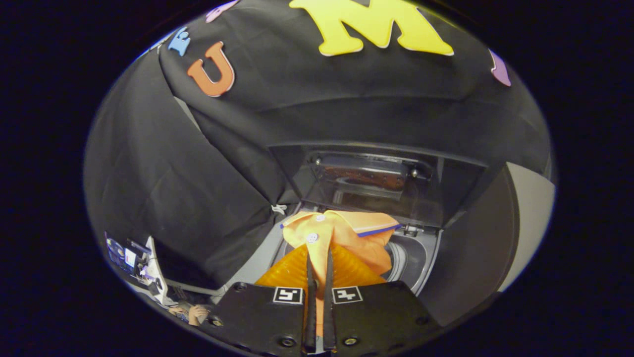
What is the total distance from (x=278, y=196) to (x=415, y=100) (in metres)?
1.10

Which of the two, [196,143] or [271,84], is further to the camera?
[196,143]

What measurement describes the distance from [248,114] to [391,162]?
63.5 centimetres

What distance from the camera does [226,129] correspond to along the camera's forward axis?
2.323 ft

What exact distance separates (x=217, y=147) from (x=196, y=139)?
0.15 meters

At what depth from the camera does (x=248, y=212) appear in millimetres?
1101

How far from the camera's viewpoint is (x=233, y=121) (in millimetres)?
630

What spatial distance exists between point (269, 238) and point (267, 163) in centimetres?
84.8

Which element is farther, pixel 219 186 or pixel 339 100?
pixel 219 186

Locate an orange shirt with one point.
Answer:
[342,235]

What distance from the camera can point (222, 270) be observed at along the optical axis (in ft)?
3.49

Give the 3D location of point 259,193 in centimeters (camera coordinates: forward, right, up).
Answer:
(109.3, -44.7, -10.3)

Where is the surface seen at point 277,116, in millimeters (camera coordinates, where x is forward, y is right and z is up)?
(569, -176, 290)

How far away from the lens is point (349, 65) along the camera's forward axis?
31.6cm

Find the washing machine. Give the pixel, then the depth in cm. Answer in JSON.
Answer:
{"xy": [421, 258], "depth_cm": 23.8}

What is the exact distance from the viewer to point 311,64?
1.106 feet

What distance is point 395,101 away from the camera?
387 mm

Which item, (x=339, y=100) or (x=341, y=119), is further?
(x=341, y=119)

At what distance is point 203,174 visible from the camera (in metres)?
0.77
